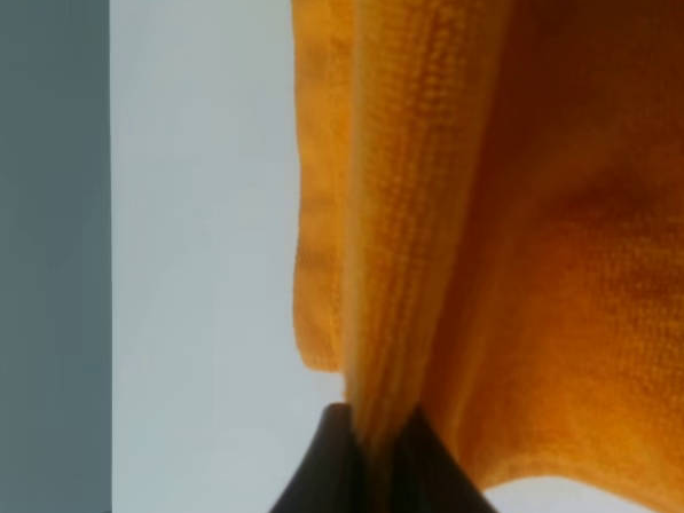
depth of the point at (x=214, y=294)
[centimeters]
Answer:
Roughly 27.8 cm from the viewpoint.
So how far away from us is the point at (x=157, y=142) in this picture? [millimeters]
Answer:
Looks like 286 mm.
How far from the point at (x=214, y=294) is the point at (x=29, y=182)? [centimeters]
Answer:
18.8 cm
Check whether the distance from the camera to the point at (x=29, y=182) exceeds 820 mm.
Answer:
no
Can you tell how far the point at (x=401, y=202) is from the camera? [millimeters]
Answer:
The camera is 103 mm from the point at (x=401, y=202).
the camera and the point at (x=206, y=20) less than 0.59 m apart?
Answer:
yes
